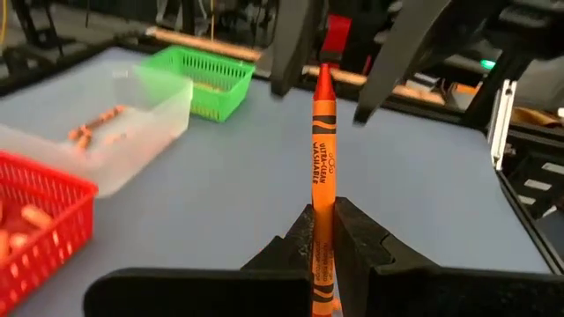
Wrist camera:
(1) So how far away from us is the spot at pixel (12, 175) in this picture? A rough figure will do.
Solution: About 24 centimeters.
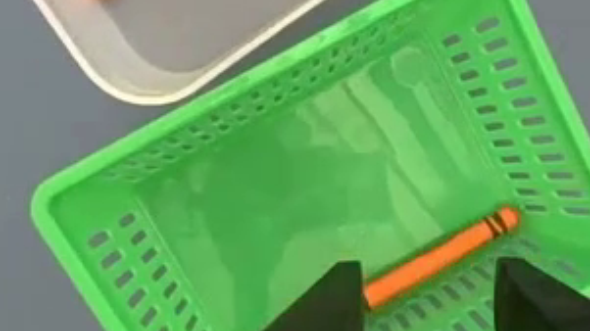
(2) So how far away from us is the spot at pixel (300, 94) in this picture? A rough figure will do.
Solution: About 23 centimeters.
